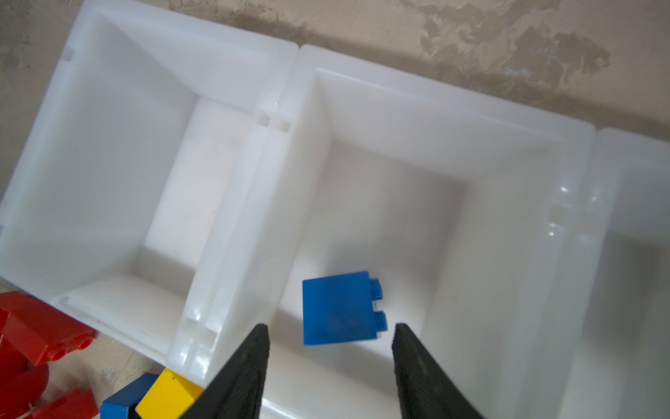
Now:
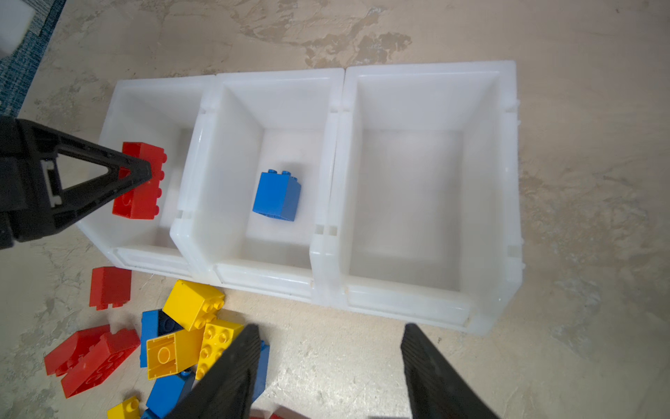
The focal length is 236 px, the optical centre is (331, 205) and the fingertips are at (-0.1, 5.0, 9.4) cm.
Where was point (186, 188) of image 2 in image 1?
[207, 278]
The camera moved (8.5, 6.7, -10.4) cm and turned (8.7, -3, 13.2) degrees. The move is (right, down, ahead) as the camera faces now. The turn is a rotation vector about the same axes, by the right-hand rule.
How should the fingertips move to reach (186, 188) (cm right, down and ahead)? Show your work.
In image 1: (207, 278)
Lens distortion: small
Without the rotation = (207, 278) rotated by (-8.7, 3, -13.2) degrees = (239, 344)
Parallax in y = 344 - 188 = 156 px
Pixels from centre = 344 - 205 = 139 px
Depth = (focal length * move down - pixels from centre * move ahead) / parallax = (236 * 6.7 - 139 * (-10.4)) / 156 = (1581.2 - (-1445.6)) / 156 = 3026.8 / 156 = 19.4 cm
Right of the camera = (x - centre x) * depth / focal length = (186 - 331) * 19.4 / 236 = -11.9 cm
Down from the camera = (y - centre y) * depth / focal length = (188 - 205) * 19.4 / 236 = -1.4 cm
From the fingertips = (right, down, depth) - fingertips = (-11.9, -1.4, 19.4) - (-0.1, 5.0, 9.4) = (-11.8, -6.4, 10.0) cm
Between the fingers? no
